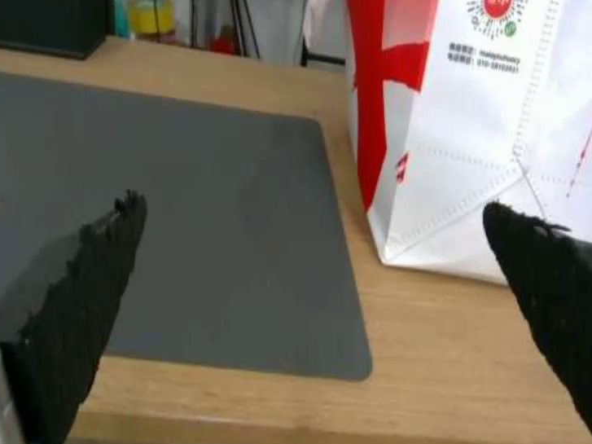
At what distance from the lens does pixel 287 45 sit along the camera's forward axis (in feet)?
9.403

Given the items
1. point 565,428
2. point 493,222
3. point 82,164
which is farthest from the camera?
point 82,164

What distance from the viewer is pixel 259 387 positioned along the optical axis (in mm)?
300

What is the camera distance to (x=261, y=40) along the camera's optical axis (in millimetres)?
2858

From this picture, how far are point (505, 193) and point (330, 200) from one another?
0.188 m

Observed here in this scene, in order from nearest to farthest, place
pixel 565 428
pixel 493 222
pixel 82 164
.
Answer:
pixel 493 222 → pixel 565 428 → pixel 82 164

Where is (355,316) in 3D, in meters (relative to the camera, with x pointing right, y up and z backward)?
(0.054, -0.064, -0.361)

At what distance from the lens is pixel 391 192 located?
0.381m

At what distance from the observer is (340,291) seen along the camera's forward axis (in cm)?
37.9

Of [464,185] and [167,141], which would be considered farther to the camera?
[167,141]

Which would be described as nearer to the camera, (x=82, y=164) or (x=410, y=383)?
(x=410, y=383)

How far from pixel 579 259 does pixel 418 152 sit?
27.8cm

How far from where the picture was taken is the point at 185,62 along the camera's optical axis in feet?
2.384

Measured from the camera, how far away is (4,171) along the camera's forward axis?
0.411 m

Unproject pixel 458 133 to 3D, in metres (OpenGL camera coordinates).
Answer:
(0.142, 0.059, -0.351)

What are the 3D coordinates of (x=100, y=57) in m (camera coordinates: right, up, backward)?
(-0.344, 0.217, -0.678)

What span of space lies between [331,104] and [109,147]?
1.216ft

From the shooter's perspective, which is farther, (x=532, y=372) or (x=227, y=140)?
(x=227, y=140)

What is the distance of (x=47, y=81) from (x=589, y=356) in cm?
67.2

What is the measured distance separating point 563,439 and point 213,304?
11.34 inches

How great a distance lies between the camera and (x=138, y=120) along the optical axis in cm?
53.4

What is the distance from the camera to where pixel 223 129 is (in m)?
0.556

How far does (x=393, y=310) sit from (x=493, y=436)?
0.107m
